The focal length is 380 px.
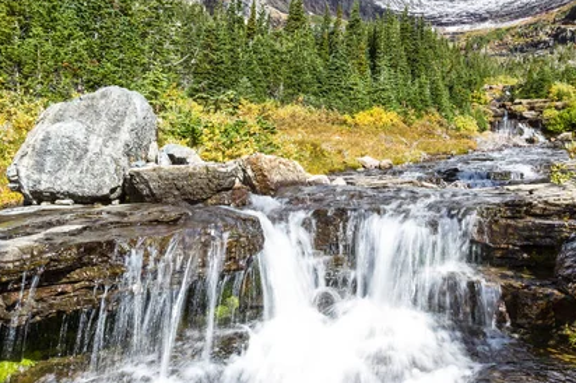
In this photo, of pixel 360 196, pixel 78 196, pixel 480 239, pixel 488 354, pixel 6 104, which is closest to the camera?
pixel 488 354

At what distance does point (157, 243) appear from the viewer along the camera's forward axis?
7526mm

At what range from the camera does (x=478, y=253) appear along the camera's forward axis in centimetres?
841

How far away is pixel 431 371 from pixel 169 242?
5226 mm

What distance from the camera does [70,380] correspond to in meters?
6.63

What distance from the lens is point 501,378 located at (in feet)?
16.8

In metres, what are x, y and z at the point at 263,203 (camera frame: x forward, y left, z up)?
(11.78, 0.72, -0.33)

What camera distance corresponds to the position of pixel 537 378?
489cm

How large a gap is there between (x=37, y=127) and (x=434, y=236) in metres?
11.6

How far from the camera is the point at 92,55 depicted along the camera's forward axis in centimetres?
2326

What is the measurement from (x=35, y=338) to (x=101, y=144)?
5.53m

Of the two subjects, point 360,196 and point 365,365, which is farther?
point 360,196

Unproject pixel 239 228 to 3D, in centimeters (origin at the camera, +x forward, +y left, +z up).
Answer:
(887, 108, -82)

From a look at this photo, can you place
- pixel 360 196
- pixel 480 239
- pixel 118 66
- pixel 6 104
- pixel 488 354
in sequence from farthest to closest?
pixel 118 66 > pixel 6 104 > pixel 360 196 > pixel 480 239 > pixel 488 354

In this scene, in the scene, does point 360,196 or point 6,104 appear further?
point 6,104

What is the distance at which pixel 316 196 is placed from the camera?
12540 millimetres

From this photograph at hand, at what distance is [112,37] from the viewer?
24.8 m

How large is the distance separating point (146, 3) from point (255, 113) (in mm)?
11843

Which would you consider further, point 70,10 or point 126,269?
point 70,10

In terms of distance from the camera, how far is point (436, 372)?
605 cm

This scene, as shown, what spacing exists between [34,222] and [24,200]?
11.4ft

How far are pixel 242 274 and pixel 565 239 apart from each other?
6656 millimetres

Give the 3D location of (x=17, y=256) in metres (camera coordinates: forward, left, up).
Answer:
(6.20, 4.13, -0.97)
